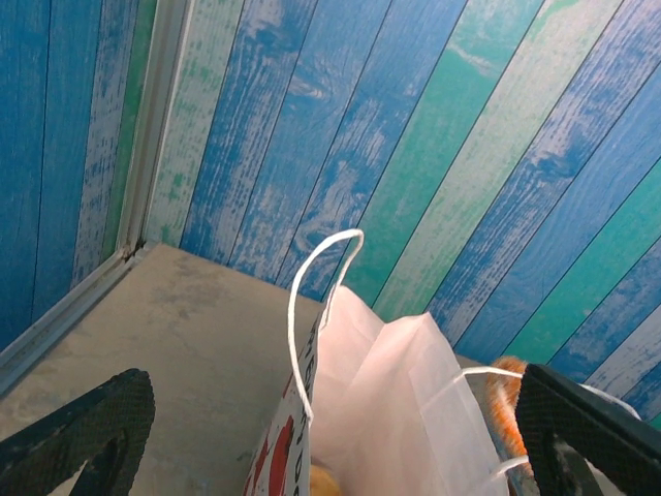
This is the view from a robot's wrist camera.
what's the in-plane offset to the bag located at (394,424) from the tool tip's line right by 5.3 cm, down by 22.9 cm
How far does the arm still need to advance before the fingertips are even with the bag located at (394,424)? 17.8 cm
